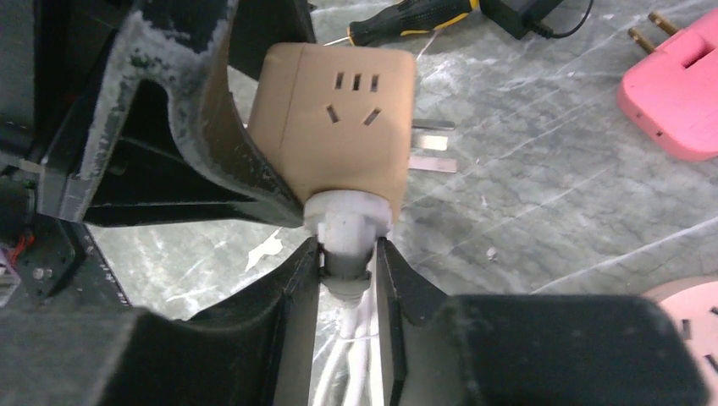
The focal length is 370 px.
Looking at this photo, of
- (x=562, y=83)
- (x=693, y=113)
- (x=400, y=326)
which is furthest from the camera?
(x=562, y=83)

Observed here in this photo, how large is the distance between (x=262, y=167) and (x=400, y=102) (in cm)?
5.3

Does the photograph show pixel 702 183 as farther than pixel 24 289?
No

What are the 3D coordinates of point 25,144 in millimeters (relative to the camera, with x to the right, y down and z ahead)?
(-91, -15, 97)

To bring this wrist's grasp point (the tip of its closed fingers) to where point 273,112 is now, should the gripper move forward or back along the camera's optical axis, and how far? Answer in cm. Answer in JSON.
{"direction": "back", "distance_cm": 2.0}

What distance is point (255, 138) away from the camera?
0.13 meters

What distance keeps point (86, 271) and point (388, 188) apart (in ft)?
1.10

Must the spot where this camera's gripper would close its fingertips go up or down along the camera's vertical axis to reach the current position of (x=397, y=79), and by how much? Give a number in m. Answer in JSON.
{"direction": "up", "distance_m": 0.062}

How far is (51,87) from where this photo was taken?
0.284ft

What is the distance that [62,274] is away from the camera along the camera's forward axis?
1.077 ft

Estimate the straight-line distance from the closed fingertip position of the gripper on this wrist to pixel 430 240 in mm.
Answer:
81

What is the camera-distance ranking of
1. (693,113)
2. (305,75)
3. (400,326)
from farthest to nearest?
(693,113)
(305,75)
(400,326)

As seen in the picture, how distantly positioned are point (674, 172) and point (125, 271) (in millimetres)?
388

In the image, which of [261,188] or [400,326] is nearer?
[400,326]

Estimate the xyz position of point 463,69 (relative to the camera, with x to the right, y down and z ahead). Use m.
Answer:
(0.061, -0.082, 0.228)

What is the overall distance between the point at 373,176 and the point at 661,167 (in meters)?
0.15

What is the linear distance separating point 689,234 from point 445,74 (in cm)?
15.3

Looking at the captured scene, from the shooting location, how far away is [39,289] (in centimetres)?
33.9

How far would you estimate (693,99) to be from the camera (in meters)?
0.17

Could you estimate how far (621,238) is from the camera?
18.2cm

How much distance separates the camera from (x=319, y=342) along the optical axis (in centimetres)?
23.2

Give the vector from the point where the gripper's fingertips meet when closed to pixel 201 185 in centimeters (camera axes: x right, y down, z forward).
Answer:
(-4.7, -2.4, -3.1)

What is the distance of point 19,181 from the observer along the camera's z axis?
36.0 cm

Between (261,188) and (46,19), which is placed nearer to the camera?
(46,19)

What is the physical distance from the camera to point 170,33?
0.05m

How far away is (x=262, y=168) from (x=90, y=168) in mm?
44

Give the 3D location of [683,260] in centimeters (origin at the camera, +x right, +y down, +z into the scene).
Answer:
(14.9, 2.8, 17.1)
